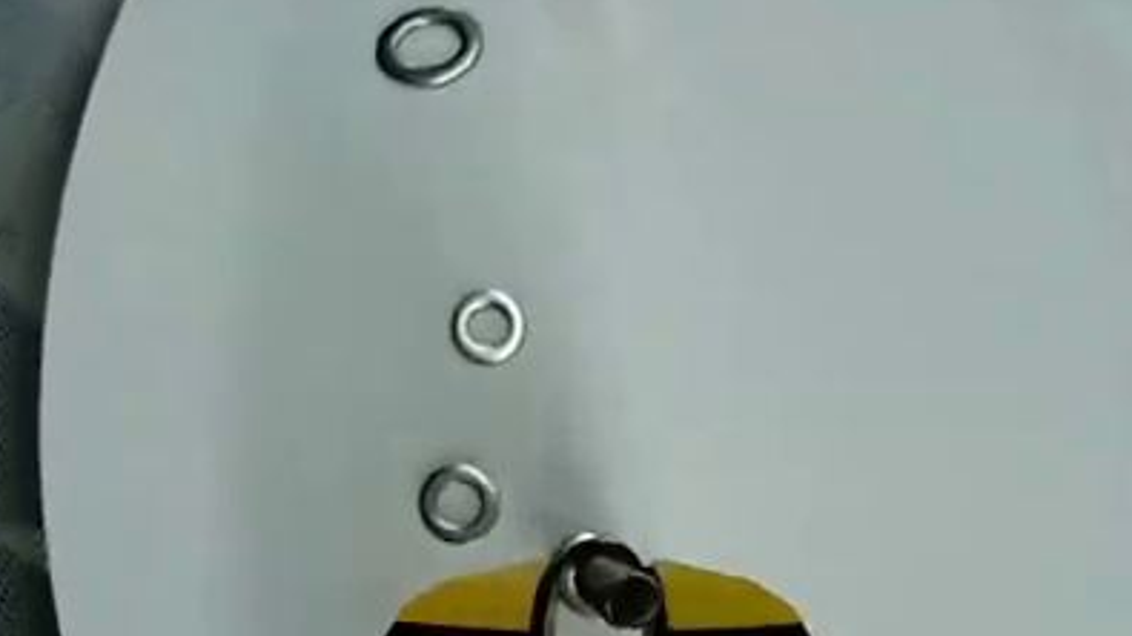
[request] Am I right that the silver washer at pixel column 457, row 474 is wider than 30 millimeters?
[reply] no
